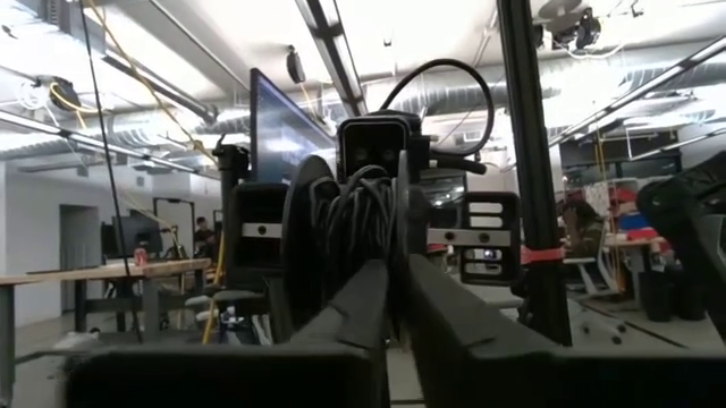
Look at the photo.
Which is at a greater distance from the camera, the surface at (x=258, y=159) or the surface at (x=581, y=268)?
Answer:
the surface at (x=581, y=268)
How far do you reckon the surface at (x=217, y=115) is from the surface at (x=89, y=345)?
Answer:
2.78 m
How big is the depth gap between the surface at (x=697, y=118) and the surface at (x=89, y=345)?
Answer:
2.18 m
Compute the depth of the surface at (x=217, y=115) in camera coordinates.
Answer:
4.47 m
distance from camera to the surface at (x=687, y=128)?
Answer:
5.07 m
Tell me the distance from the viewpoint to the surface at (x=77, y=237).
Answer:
4.49 m
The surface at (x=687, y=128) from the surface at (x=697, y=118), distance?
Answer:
0.17 m
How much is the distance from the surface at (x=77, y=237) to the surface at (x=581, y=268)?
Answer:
5.65 m
